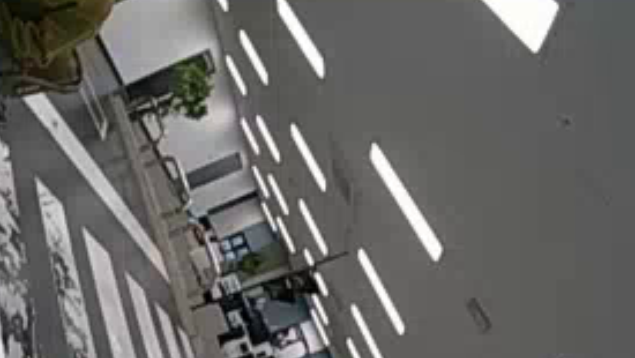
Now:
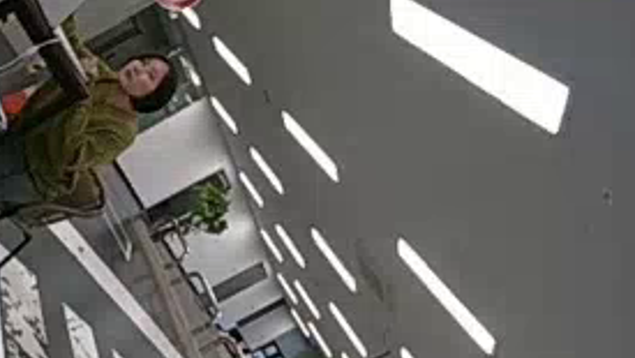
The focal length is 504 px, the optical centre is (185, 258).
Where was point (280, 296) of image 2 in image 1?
[253, 189]
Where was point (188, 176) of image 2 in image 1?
[172, 53]
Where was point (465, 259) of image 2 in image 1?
[430, 170]
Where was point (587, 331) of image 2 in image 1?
[523, 248]
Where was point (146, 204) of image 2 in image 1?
[125, 80]
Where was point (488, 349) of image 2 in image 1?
[435, 256]
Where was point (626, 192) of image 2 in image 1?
[585, 121]
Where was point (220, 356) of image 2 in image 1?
[188, 242]
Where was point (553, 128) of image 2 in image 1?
[534, 46]
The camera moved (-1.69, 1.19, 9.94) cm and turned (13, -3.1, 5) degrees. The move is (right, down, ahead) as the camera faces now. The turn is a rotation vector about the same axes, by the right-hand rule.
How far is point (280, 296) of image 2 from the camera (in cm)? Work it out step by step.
In image 1: (253, 189)
Lens distortion: small
With the camera's turn undone = (253, 189) rotated by (-13, 3.1, -5) degrees = (279, 297)
Shift in x = 279 − 280 = -1 px, too small to triangulate
Estimated depth ≈ 733.8 cm
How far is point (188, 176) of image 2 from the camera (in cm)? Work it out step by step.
In image 1: (172, 53)
Lens distortion: small
With the camera's turn undone = (172, 53) rotated by (-13, 3.1, -5) degrees = (187, 178)
Shift in y = 178 − 176 = 2 px, too small to triangulate
Estimated depth ≈ 668.7 cm
